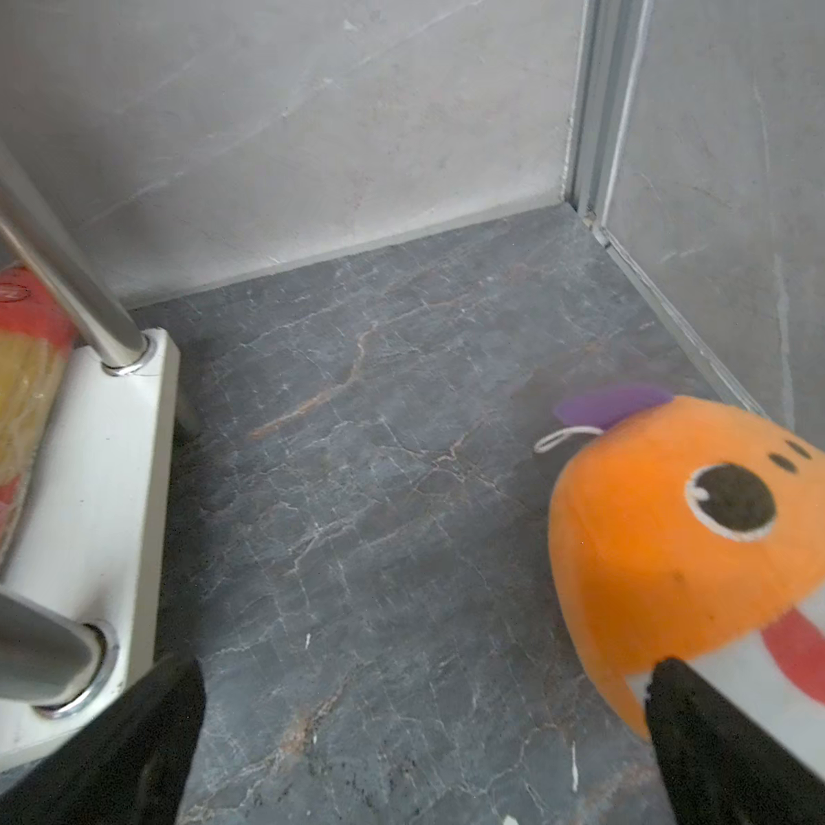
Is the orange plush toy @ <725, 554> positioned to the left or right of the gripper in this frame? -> Right
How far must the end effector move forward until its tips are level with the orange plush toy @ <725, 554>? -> Roughly 0.038 m
